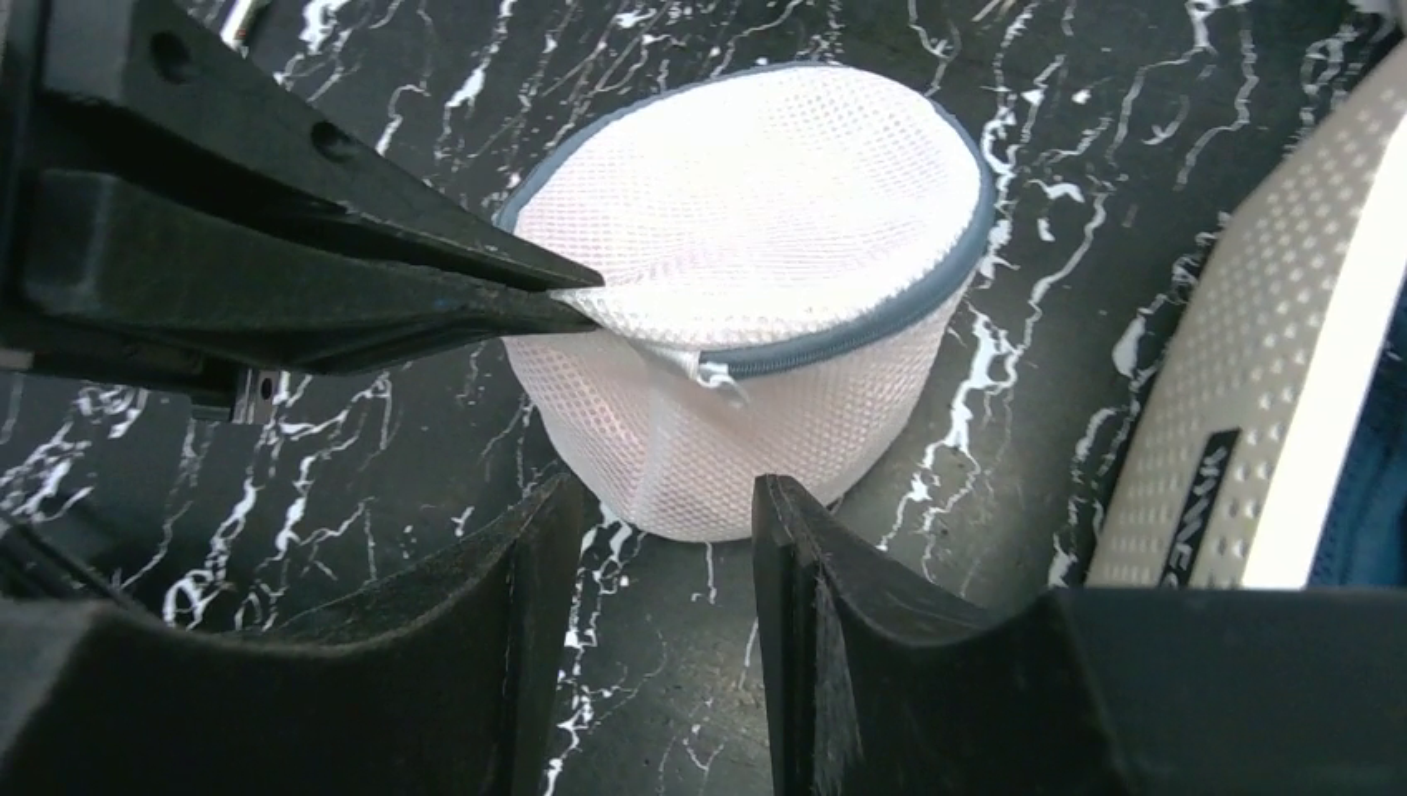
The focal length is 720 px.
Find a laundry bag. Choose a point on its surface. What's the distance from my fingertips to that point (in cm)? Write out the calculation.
Where the fingertips would meet: pixel (664, 488), depth: about 14.9 cm
Laundry bag: pixel (769, 199), depth: about 21.7 cm
Ahead = object depth - fingertip depth = 21.7 - 14.9 = 6.8 cm
Right of the fingertips: about 2.8 cm
Down from the fingertips: about -7.9 cm
Distance = sqrt(ahead^2 + right^2 + down^2) = sqrt(6.8^2 + 2.8^2 + (-7.9)^2) = 10.8 cm
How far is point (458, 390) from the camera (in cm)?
37.7
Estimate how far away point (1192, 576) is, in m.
0.190
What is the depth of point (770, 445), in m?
0.239
